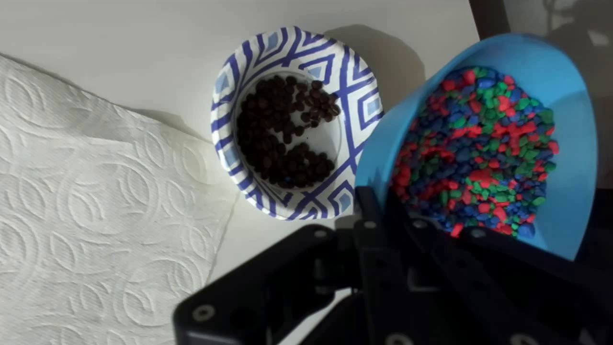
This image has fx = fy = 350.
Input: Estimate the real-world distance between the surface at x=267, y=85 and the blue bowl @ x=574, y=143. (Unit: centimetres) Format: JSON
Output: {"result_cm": 21.8}
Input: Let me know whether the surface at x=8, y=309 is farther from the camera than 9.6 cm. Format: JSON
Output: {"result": true}
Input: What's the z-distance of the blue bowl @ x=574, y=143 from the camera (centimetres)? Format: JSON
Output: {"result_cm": 22.3}
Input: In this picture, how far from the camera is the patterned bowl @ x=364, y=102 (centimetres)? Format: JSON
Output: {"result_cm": 30.3}
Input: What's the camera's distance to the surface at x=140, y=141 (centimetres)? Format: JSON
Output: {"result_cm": 23.8}
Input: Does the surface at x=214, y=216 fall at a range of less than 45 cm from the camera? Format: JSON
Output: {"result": true}
